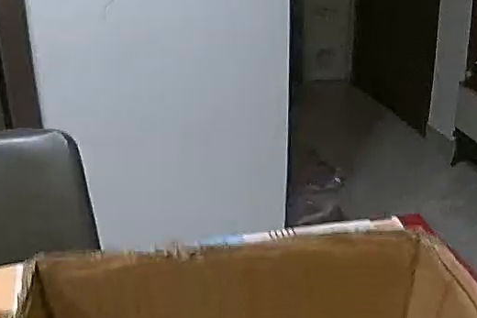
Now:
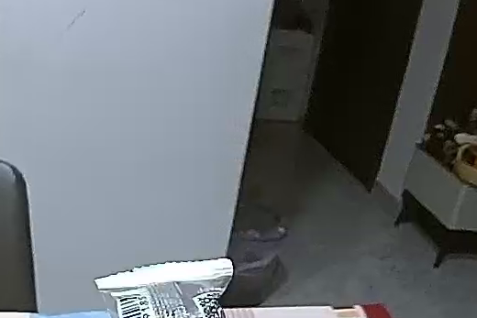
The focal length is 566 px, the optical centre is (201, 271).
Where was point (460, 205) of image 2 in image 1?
out of view
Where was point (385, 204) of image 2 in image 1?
[440, 147]
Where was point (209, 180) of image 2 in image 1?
[258, 139]
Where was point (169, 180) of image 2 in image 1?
[220, 144]
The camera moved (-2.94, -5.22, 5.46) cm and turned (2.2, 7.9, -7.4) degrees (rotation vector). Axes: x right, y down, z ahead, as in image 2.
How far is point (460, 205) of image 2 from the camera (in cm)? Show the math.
Same point in image 1: out of view, so can't triangulate
Depth ≈ 206.3 cm
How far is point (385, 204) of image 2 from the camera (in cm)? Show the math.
Same point in image 1: (440, 147)
Lens distortion: too large to triangulate
Depth ≈ 265.3 cm
